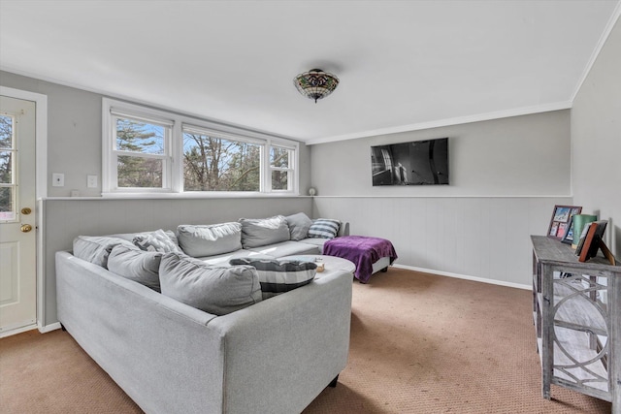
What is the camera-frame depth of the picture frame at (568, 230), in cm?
211.3
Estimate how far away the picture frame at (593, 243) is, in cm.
154.9
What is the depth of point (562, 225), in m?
2.383
